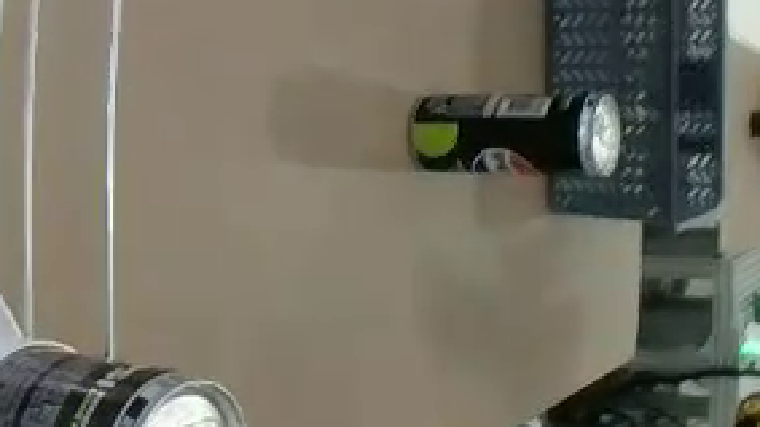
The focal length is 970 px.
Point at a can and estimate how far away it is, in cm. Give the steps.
Position in the image: (460, 130)
Endpoints: (412, 135), (621, 135)
Size in the image = 621 − 412 = 209 px
Actual size ≈ 14.7 cm
Distance = focal length × actual size ÷ size in the image = 970 × 14.7 ÷ 209 = 68.2 cm
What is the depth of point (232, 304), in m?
0.52
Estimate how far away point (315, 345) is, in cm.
59.1
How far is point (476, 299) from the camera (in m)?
0.80
